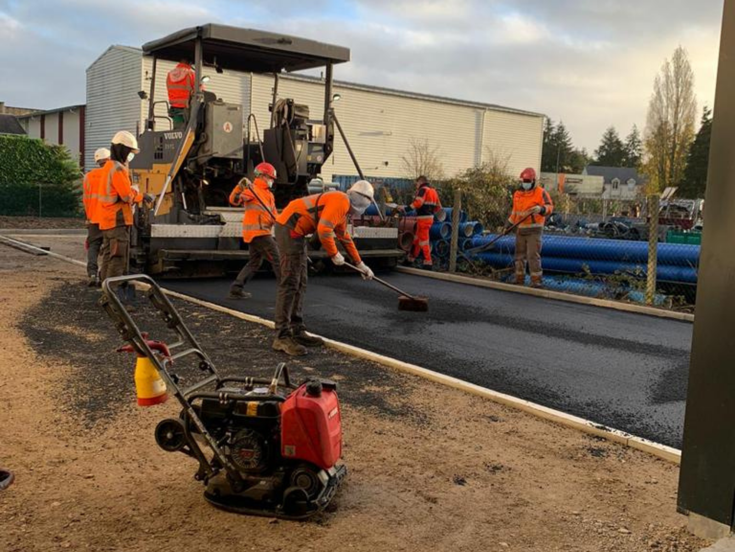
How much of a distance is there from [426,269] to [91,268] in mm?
5514

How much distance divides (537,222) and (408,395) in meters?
6.33

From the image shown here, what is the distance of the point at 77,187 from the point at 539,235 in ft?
65.5

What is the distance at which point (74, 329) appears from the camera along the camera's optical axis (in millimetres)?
7074

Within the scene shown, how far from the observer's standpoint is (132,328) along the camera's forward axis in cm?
316

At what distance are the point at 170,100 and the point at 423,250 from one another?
4.90 meters

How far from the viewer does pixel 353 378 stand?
5.60 metres

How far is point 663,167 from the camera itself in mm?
58625

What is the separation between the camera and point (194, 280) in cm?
1045

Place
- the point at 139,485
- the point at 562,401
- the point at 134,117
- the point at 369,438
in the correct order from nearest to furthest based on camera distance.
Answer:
the point at 139,485 → the point at 369,438 → the point at 562,401 → the point at 134,117

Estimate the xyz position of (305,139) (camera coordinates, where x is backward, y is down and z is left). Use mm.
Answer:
(-11266, -2121, 962)

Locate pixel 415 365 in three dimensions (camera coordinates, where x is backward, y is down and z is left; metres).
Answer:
(-6.12, 0.75, -0.41)

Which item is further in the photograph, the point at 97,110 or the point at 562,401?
the point at 97,110

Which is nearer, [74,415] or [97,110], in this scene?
[74,415]

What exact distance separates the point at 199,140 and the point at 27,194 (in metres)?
16.7

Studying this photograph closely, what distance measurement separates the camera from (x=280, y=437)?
10.9 ft

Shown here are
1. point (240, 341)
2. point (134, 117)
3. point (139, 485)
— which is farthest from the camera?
point (134, 117)

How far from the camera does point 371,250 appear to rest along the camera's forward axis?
11.8 meters

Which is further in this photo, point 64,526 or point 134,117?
point 134,117

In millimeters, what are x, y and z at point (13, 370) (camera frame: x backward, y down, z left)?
(-5469, 714, 2679)

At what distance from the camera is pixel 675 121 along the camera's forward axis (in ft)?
193

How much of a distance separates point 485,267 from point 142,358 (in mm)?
9782

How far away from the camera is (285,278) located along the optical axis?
20.8 ft
